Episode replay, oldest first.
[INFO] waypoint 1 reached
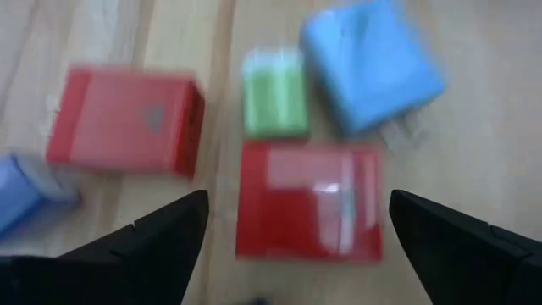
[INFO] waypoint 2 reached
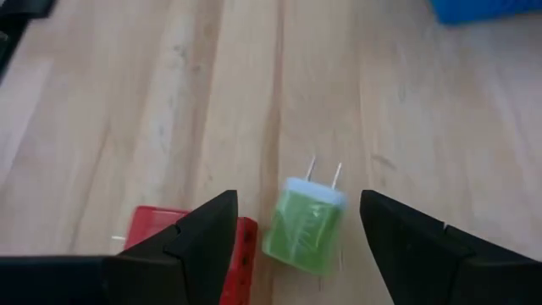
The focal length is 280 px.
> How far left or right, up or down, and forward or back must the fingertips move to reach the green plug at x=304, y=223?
right: 2 millimeters / down: 9 millimeters / back: 3 millimeters
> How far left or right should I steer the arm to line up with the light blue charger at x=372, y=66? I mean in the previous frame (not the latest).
right: 30 millimeters
